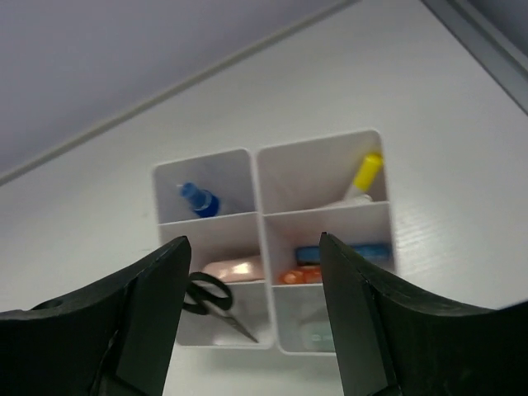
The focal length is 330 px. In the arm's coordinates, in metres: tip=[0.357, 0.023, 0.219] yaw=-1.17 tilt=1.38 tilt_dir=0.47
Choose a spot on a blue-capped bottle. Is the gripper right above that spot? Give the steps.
Blue-capped bottle: at (206, 204)
Where the gripper would land: (318, 299)
Error right in the image ≈ -0.079 m
Error up in the image ≈ 0.077 m
Image right, in the arm's axes = (cos(yaw), sin(yaw)) = (cos(-1.17), sin(-1.17)) = (0.390, -0.921)
Image up, in the arm's axes = (-sin(yaw), cos(yaw)) = (0.921, 0.390)
Move = error right · image right + error up · image up = -0.079 · (0.390, -0.921) + 0.077 · (0.921, 0.390) = (0.040, 0.103) m
New position = tip + move = (0.357, 0.023) + (0.040, 0.103) = (0.397, 0.126) m
Length of the move = √(0.040² + 0.103²) = 0.110 m
Lined up (within 0.02 m)? 0.110 ≥ 0.02, so no
